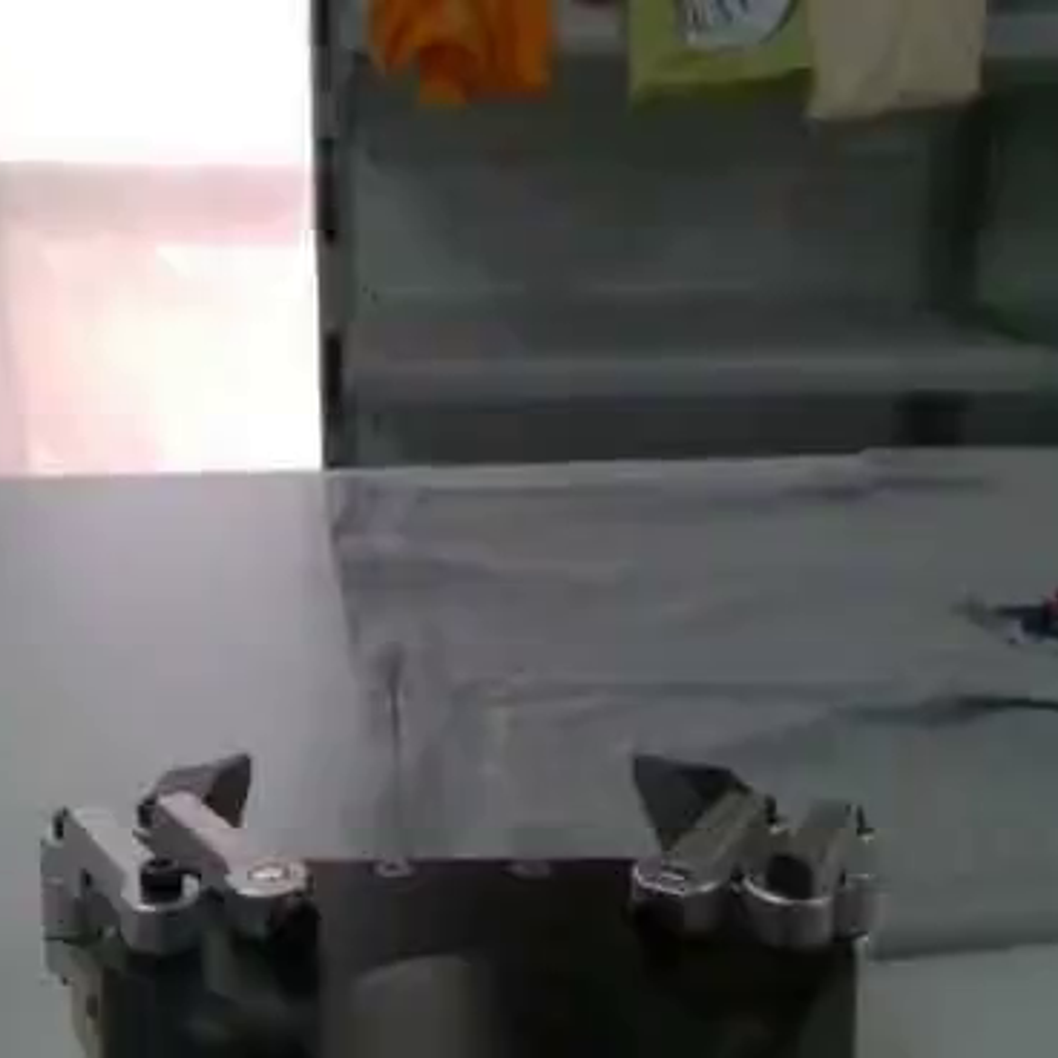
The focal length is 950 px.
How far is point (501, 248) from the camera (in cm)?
140.0
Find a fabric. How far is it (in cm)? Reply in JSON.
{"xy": [898, 50], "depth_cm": 98.6}
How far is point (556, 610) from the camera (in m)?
0.398
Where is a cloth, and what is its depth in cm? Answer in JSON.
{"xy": [472, 44], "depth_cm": 94.4}
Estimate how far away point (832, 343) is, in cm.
118.6
